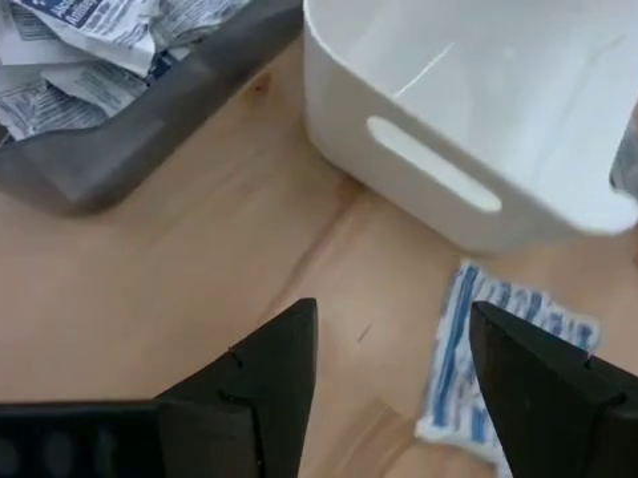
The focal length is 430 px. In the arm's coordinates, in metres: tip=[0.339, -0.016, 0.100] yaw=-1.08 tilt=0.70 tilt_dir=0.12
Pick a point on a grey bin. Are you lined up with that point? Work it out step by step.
Grey bin: pixel (101, 186)
Spot straight below the gripper: (321, 341)
Error right in the picture ≈ -0.094 m
Error up in the picture ≈ 0.057 m
Picture right, in the arm's axes = (cos(yaw), sin(yaw)) = (cos(-1.08), sin(-1.08)) = (0.471, -0.882)
Picture up, in the arm's axes = (-sin(yaw), cos(yaw)) = (0.882, 0.471)
Move = error right × picture right + error up × picture up = -0.094 × (0.471, -0.882) + 0.057 × (0.882, 0.471) = (0.006, 0.110) m
Target = tip + move = (0.339, -0.016) + (0.006, 0.110) = (0.345, 0.094) m
Distance to move = √(0.006² + 0.110²) = 0.110 m
Lined up (within 0.02 m)? 0.110 ≥ 0.02, so no
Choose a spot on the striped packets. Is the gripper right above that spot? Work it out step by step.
Striped packets: pixel (456, 371)
Spot straight below the gripper: (321, 341)
Error right in the picture ≈ 0.063 m
Error up in the picture ≈ -0.013 m
Picture right, in the arm's axes = (cos(yaw), sin(yaw)) = (cos(-1.08), sin(-1.08)) = (0.471, -0.882)
Picture up, in the arm's axes = (-sin(yaw), cos(yaw)) = (0.882, 0.471)
Move = error right × picture right + error up × picture up = 0.063 × (0.471, -0.882) + (-0.013) × (0.882, 0.471) = (0.018, -0.062) m
Target = tip + move = (0.339, -0.016) + (0.018, -0.062) = (0.357, -0.078) m
Distance to move = √(0.018² + (-0.062)²) = 0.065 m
Lined up (within 0.02 m)? 0.065 ≥ 0.02, so no
